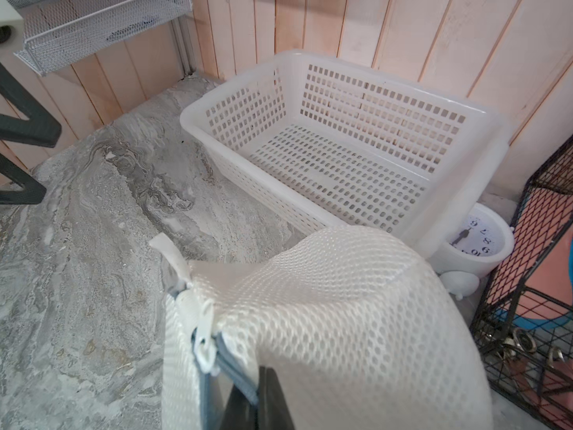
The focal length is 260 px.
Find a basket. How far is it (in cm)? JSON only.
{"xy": [342, 144], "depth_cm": 46.5}
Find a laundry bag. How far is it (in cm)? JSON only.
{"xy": [342, 352], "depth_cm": 10.6}
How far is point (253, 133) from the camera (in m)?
0.471
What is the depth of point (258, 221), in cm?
39.0
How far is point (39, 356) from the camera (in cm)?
30.3
